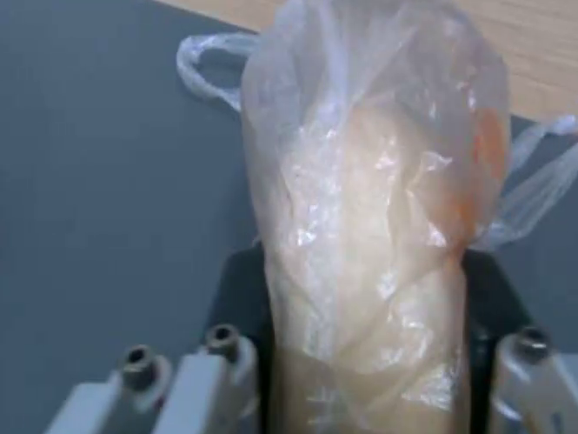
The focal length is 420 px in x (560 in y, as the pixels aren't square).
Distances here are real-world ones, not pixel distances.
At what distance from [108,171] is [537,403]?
0.487 ft

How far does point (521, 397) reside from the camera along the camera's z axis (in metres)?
0.078

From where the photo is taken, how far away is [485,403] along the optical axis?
0.087 m

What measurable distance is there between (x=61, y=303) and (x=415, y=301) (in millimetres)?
103

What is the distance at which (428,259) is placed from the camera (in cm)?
9.0

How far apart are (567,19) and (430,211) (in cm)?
19.5

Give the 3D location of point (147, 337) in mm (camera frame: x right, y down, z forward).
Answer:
(-40, 26, 122)

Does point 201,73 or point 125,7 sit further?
point 125,7

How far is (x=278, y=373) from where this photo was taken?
0.093 metres

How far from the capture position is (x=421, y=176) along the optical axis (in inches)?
3.61

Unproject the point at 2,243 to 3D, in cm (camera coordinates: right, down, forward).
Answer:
(-9.3, 0.7, 14.5)

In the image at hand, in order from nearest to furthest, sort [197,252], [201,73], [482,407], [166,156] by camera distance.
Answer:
1. [482,407]
2. [197,252]
3. [166,156]
4. [201,73]

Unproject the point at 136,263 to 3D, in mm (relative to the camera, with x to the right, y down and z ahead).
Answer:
(-48, 11, 137)

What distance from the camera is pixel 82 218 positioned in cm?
14.9

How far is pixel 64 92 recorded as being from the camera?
0.641ft

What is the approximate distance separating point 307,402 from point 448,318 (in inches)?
1.30

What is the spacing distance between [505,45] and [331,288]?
0.173 meters

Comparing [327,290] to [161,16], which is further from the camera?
[161,16]

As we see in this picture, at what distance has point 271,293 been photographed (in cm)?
9.7

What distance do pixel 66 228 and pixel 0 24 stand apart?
138 mm

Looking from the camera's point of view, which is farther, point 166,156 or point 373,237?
point 166,156

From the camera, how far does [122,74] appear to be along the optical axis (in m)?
0.203

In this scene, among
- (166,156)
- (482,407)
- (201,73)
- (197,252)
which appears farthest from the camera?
(201,73)
